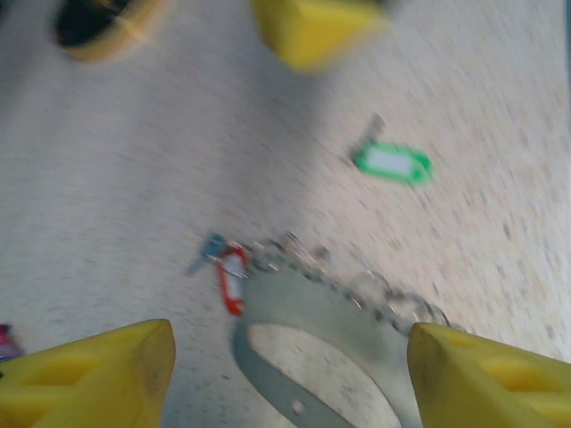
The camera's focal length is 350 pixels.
Left/right direction to push the red-tagged key seen at (232, 279) to the green-tagged key seen at (393, 164): right.
The answer for where the green-tagged key seen at (393, 164) is vertically in the image relative to the red-tagged key seen at (232, 279) is up.
